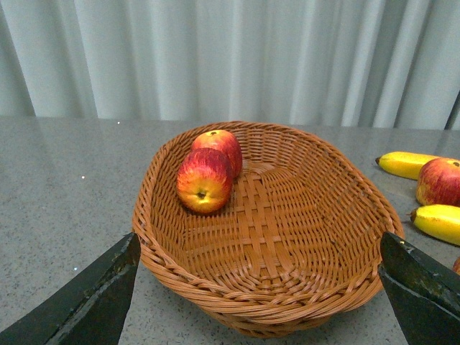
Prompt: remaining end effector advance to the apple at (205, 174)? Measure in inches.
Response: 7.6 in

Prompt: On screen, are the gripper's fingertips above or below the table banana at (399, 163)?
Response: below

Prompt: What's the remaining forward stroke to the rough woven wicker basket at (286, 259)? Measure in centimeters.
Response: 12.4 cm

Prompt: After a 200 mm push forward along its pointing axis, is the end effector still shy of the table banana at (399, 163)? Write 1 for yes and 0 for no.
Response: 1

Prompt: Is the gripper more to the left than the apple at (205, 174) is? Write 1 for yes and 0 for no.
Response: 0

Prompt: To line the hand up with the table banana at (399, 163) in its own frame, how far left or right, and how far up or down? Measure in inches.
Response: 10.2 in to the right, 5.3 in down

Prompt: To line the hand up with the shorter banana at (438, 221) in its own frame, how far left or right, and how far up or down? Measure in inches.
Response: 8.9 in to the right, 5.2 in down

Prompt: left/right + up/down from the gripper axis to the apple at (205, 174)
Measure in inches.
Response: 1.4 in to the left, 3.3 in down

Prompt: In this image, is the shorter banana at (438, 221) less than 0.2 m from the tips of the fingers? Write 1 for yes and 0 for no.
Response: 0

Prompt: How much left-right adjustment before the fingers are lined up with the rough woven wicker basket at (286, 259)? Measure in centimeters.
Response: 4.7 cm to the right

